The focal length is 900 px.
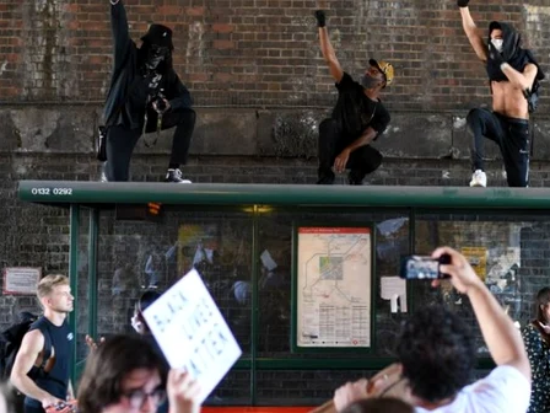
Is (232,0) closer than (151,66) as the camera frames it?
No

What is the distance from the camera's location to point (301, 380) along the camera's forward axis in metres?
6.96

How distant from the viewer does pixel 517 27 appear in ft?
32.9

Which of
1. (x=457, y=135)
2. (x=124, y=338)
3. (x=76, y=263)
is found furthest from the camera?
(x=457, y=135)

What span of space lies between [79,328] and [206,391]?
175 inches

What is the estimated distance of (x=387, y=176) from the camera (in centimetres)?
997

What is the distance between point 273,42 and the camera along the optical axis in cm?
1002

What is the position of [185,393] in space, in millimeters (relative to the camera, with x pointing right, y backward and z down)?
(-260, -2647, 548)

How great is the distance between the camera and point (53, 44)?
10086 mm

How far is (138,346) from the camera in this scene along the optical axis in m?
2.94

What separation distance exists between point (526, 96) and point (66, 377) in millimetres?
4319

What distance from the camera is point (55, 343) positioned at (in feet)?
20.2

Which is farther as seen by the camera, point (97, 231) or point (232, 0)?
point (232, 0)

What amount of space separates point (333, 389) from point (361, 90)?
2619 millimetres

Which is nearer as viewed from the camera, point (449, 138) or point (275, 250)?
point (275, 250)

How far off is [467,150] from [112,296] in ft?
15.0

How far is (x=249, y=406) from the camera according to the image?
22.7 feet

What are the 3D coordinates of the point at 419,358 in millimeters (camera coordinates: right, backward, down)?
(476, -2945, 500)

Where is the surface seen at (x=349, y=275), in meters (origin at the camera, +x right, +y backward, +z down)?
(0.58, -6.94, 0.54)

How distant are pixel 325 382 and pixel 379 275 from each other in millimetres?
930

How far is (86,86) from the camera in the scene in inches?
396

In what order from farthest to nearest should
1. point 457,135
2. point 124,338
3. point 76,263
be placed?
point 457,135
point 76,263
point 124,338

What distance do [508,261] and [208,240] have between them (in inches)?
94.2
